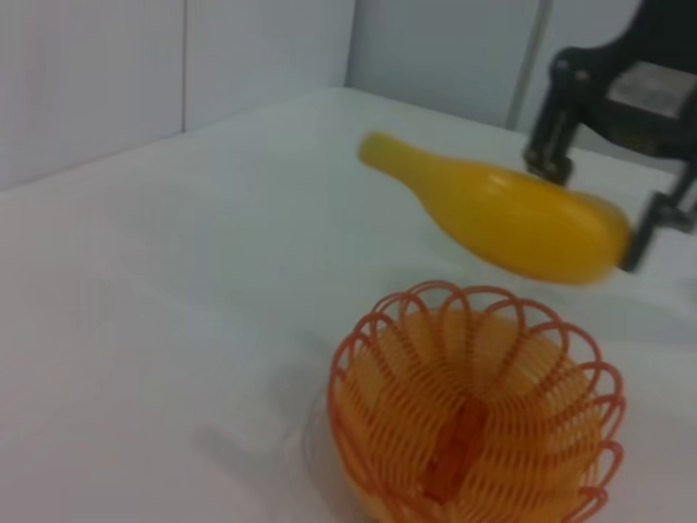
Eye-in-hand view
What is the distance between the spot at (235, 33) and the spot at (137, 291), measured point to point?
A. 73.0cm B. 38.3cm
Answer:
B
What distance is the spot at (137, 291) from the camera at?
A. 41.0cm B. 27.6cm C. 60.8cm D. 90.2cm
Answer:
A
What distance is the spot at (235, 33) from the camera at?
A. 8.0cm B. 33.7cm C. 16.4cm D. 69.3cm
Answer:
D
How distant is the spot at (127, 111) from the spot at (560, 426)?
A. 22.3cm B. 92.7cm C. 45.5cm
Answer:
C
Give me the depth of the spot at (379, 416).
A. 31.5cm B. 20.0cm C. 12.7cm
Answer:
A
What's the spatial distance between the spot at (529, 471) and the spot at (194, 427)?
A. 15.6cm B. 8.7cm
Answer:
A
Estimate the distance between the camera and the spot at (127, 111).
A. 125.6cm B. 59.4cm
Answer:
B
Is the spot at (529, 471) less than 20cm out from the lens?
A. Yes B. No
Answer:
B
